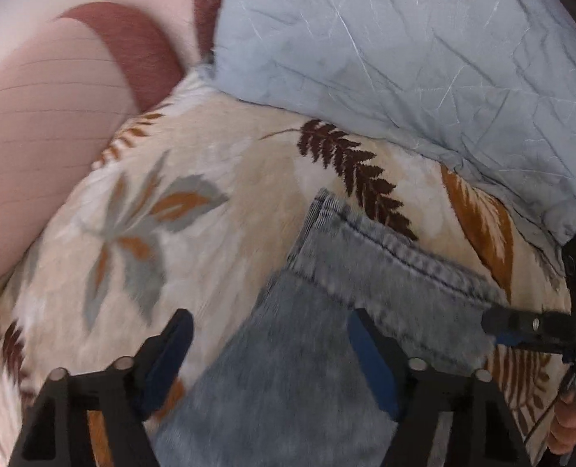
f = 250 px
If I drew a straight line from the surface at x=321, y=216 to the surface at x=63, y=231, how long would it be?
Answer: 23.0 cm or so.
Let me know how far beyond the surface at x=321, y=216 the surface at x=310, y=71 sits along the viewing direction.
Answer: The gap is 5.5 cm.
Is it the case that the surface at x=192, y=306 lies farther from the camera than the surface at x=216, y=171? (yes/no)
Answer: no
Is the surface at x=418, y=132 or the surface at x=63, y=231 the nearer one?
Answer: It's the surface at x=63, y=231.
